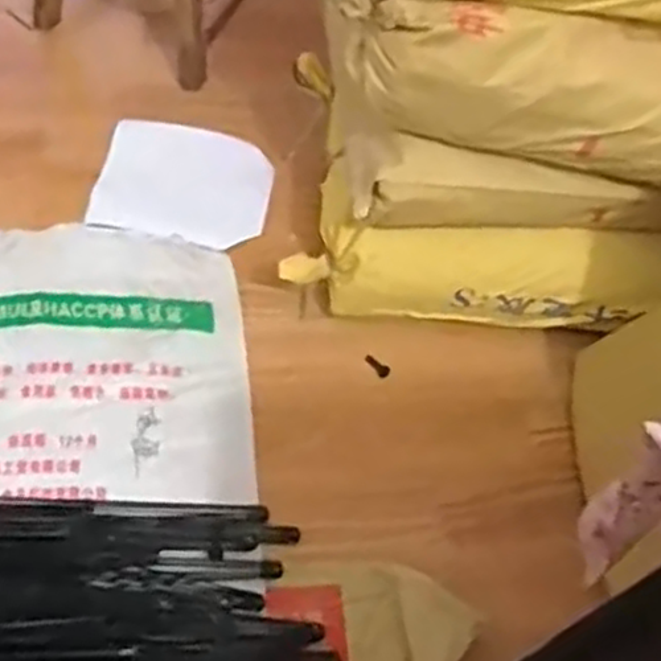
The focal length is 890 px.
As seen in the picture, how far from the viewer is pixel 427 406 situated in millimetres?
1310

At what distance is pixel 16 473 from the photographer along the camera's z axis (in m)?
1.19

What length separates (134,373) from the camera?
1284 mm

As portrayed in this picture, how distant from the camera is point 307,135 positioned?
151.2 cm

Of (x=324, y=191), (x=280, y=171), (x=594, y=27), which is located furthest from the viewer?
(x=280, y=171)

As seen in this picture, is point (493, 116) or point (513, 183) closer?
point (493, 116)

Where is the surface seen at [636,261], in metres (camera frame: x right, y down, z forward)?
(0.434, -0.100, 1.267)

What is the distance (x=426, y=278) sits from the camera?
1.27 metres

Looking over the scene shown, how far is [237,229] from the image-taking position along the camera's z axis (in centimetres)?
141.9

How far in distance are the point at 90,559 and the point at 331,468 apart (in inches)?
14.06

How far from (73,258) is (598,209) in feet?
2.55

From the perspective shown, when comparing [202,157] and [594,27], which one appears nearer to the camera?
[594,27]

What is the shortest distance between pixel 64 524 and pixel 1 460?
147 mm

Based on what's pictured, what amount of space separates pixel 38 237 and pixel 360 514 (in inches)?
25.38

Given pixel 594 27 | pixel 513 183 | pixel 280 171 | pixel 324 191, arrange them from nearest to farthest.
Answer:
1. pixel 594 27
2. pixel 513 183
3. pixel 324 191
4. pixel 280 171

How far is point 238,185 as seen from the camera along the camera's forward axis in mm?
1449

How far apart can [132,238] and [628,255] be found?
747mm

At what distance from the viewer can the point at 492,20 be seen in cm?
96.6

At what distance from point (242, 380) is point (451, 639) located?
440mm

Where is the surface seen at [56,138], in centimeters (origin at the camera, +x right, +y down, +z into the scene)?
(-48.0, -33.6, 151.6)

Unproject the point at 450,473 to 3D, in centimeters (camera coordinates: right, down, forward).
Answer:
(16.7, 19.8, 126.9)

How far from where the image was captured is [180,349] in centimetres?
130.6

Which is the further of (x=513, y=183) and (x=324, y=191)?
(x=324, y=191)
